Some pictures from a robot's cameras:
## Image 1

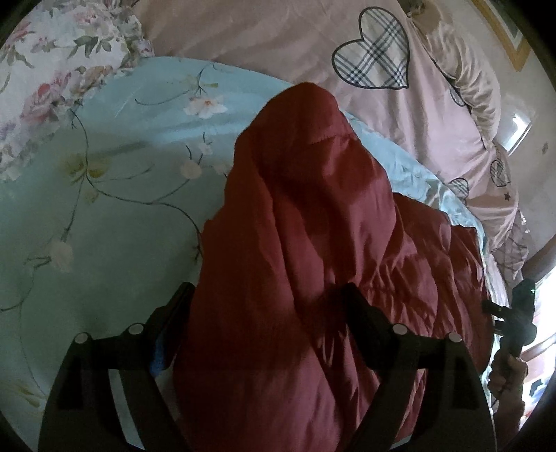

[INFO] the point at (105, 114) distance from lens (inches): 9
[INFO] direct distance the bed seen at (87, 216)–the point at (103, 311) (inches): 4
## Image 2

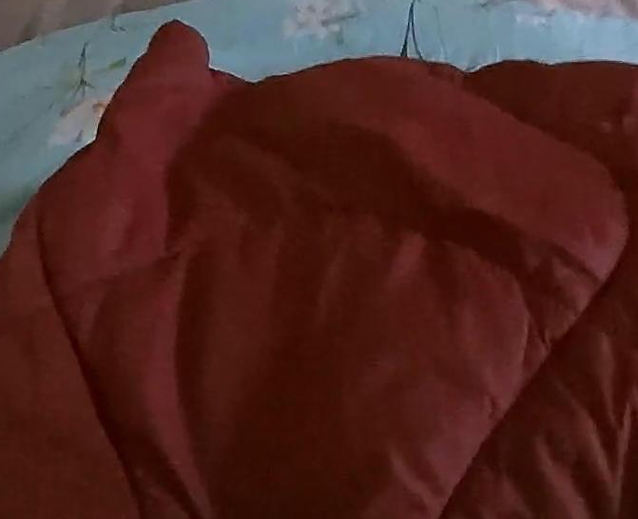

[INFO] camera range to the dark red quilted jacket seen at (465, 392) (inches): 5
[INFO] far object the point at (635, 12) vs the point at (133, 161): point at (635, 12)
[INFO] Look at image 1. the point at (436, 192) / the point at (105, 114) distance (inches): 30
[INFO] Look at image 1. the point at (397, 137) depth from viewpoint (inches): 18
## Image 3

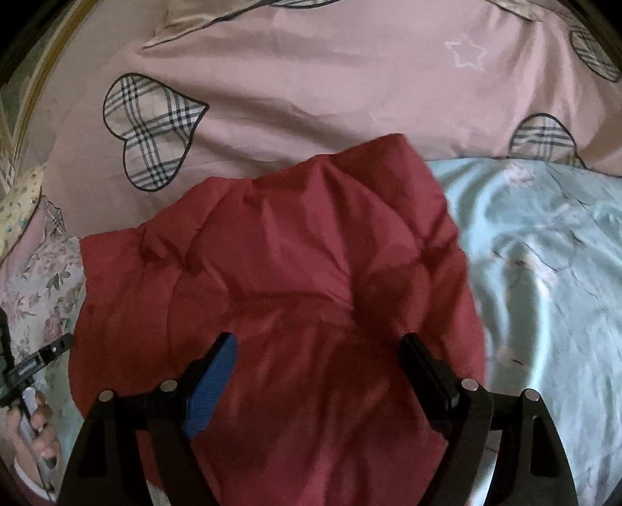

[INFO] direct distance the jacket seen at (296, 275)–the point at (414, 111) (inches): 10
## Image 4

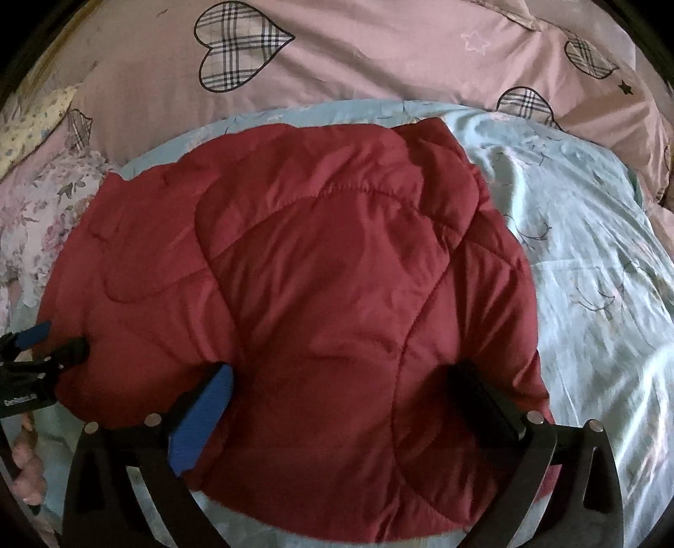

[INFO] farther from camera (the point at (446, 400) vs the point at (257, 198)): point at (257, 198)
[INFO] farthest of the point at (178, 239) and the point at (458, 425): point at (178, 239)
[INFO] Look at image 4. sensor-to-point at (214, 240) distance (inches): 5
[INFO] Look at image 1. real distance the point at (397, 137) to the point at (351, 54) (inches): 10
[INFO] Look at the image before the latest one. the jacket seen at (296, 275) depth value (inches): 6
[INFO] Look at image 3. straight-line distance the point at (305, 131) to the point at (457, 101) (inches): 8
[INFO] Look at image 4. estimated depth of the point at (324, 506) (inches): 3
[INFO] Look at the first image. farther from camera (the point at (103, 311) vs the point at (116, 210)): point at (116, 210)
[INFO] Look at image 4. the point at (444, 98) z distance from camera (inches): 14
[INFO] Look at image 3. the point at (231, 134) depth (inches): 11
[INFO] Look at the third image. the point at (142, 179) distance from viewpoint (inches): 13
